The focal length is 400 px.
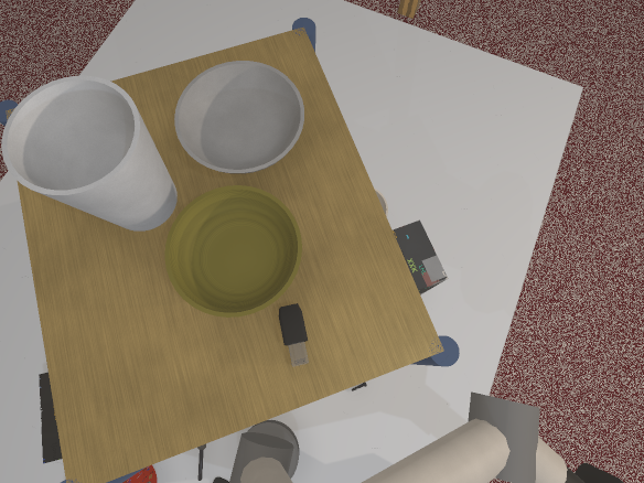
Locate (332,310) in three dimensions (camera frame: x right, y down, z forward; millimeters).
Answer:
(8, 51, 294)

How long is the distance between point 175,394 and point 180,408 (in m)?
0.010

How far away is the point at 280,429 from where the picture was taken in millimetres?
617

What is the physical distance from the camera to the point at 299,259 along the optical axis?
0.899 ft

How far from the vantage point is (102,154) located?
28.7 cm

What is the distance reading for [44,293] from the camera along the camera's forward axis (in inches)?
11.54

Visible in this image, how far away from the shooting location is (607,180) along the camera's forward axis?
164.7 centimetres

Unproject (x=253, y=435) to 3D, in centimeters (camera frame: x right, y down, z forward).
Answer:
(-9.5, 26.5, 54.6)

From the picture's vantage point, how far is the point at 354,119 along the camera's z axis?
813mm

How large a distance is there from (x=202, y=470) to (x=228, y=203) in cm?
51.9

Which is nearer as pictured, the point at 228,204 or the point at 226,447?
the point at 228,204

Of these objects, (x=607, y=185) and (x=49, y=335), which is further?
(x=607, y=185)

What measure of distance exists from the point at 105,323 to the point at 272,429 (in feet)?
1.344

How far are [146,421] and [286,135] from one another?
9.22 inches

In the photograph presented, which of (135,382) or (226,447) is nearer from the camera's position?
(135,382)

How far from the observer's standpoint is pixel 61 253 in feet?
0.991

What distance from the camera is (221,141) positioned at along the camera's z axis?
1.072 feet
